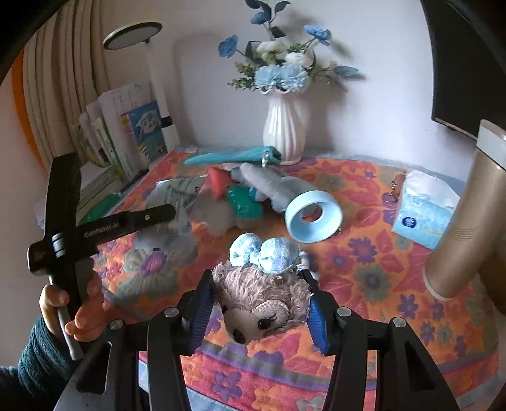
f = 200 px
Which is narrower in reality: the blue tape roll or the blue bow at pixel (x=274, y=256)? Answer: blue bow
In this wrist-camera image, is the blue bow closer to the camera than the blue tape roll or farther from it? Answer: closer
